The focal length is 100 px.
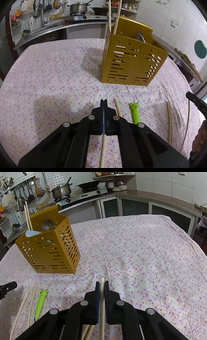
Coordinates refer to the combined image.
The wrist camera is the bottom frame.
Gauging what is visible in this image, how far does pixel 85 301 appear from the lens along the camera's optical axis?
3.10 inches

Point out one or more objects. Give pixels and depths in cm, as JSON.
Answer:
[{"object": "table", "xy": [149, 257], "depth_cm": 25.4}]

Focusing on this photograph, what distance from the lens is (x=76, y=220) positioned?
1.122m

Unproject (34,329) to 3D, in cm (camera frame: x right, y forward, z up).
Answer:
(-4.8, 4.2, -5.1)

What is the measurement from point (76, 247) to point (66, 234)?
6.1 cm

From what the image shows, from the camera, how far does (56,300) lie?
0.644 feet

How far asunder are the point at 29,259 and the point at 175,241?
1.630 feet

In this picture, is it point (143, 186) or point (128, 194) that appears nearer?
point (128, 194)

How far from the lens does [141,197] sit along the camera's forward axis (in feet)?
3.017

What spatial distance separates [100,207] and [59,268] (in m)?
1.142

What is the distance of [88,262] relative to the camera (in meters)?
0.275

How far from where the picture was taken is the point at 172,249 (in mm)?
264

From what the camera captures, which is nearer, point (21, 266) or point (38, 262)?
point (38, 262)

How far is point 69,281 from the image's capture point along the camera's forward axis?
0.768ft

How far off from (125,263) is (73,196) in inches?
44.26

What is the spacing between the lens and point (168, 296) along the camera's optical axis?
0.540 feet

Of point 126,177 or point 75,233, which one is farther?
point 126,177

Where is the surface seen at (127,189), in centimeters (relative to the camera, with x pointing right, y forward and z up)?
(46.1, 152.6, 127.5)
